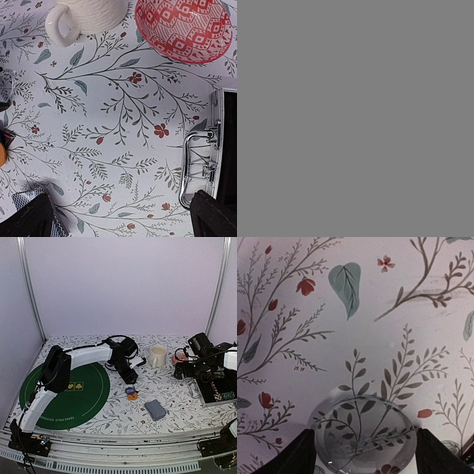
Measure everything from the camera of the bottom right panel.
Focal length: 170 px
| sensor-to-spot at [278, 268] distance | 9 centimetres |
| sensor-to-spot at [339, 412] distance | 9 centimetres |
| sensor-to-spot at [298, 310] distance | 9 centimetres |
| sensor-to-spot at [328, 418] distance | 9 centimetres |
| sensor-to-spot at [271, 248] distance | 9 centimetres |
